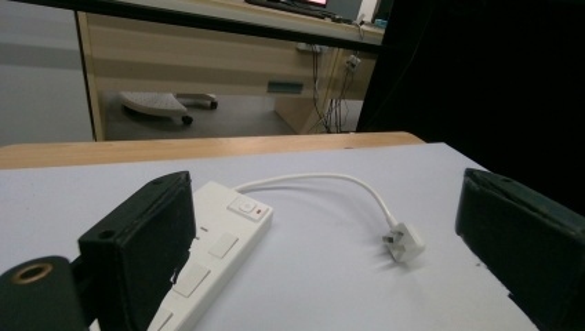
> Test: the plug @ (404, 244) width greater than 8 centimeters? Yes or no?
no
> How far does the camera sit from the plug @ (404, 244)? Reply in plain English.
The plug @ (404, 244) sits 32.2 centimeters from the camera.
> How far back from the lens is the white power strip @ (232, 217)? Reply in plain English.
From the lens, the white power strip @ (232, 217) is about 30.6 centimeters away.
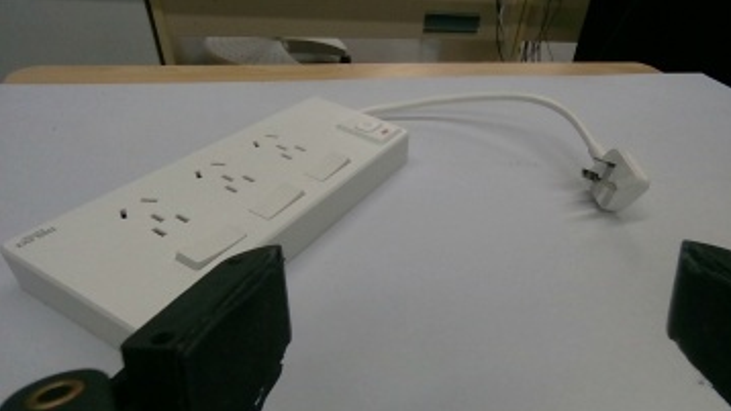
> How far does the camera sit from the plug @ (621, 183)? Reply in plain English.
The plug @ (621, 183) sits 29.9 centimeters from the camera.
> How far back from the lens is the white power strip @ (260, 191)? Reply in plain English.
From the lens, the white power strip @ (260, 191) is about 24.1 centimeters away.
